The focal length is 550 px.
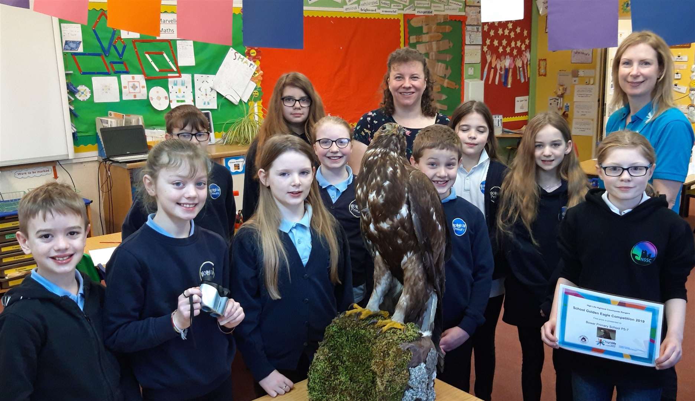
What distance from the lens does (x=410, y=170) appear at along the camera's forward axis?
1651mm

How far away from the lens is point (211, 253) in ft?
5.66

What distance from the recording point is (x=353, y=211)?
2201mm

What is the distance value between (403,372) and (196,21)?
5.37 feet

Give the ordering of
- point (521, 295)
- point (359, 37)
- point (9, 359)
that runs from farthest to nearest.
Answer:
point (359, 37) > point (521, 295) > point (9, 359)

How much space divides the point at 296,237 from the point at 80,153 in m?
3.42

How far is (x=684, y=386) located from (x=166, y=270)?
2897 millimetres

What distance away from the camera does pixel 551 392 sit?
3016mm

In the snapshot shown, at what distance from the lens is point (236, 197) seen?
510 cm

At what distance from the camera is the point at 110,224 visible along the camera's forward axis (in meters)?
4.73

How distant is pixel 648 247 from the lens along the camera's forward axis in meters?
1.74

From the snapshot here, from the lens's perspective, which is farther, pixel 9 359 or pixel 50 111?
pixel 50 111

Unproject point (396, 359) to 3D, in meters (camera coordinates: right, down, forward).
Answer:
(0.14, 0.44, 1.52)

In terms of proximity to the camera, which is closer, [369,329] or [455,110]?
[369,329]

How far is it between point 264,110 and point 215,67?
2.07ft

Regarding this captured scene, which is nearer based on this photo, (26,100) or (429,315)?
(429,315)

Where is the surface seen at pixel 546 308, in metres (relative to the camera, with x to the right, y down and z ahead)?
(0.75, 0.41, 2.06)

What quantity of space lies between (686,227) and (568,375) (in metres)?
0.79

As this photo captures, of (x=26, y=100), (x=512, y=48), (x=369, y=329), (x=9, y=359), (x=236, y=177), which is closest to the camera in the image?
(x=9, y=359)

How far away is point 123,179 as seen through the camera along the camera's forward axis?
14.4 feet

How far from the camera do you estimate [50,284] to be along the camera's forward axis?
147 cm

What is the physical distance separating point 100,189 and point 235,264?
3.37 meters

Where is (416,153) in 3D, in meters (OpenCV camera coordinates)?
(0.25, -0.17, 2.02)
